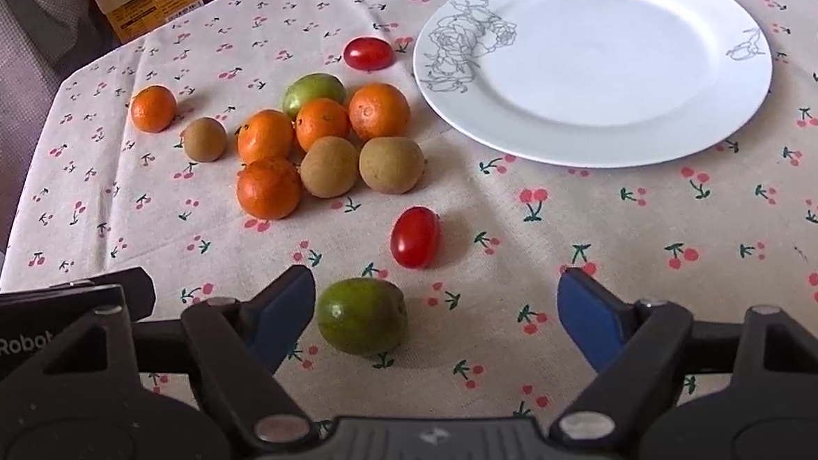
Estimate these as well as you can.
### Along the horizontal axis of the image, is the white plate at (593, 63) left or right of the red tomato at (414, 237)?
right

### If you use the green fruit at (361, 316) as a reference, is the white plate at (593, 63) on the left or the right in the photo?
right

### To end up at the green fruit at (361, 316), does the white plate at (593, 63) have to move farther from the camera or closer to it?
closer

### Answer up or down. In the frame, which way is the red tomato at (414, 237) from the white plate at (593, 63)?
down

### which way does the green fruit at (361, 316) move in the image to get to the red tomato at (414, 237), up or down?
up

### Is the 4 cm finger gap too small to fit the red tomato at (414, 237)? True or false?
false

